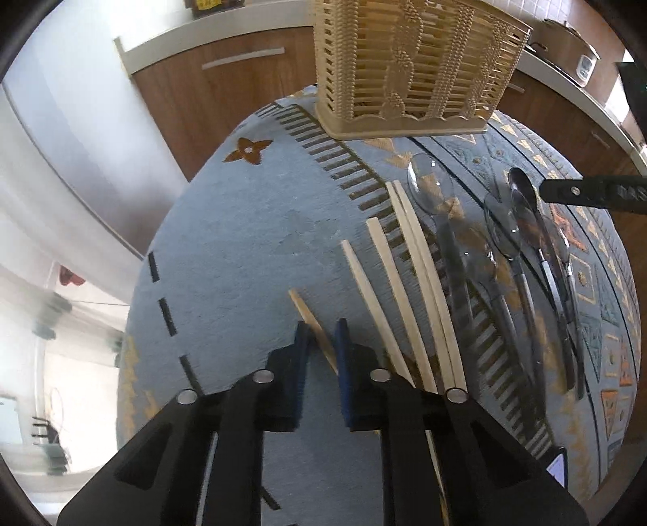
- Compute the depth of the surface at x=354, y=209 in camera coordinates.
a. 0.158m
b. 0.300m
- a
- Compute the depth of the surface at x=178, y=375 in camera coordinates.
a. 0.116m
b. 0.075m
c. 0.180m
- a
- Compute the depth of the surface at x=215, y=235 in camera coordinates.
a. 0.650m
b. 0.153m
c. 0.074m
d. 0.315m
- b
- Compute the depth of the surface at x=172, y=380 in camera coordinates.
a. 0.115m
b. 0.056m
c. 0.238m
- a
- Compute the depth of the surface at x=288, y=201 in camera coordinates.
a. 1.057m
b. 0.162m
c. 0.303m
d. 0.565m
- b
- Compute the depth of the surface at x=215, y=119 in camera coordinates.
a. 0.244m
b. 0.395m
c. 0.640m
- b
